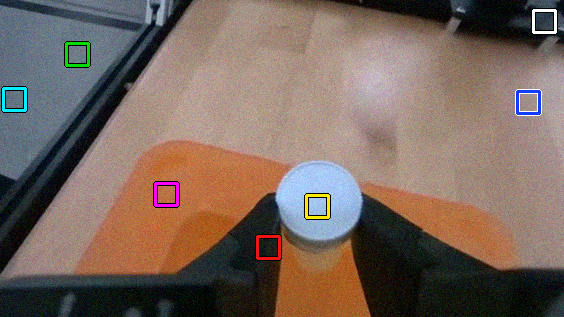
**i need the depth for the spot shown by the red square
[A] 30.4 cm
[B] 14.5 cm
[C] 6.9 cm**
C

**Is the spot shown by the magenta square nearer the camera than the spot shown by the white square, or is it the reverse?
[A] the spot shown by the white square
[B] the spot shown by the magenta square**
B

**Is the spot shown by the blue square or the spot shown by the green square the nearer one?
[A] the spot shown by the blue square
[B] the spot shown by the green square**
A

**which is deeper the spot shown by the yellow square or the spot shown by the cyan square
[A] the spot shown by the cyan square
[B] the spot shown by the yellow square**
A

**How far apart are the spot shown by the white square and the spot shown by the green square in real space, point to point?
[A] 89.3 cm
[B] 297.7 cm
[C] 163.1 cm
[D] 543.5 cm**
C

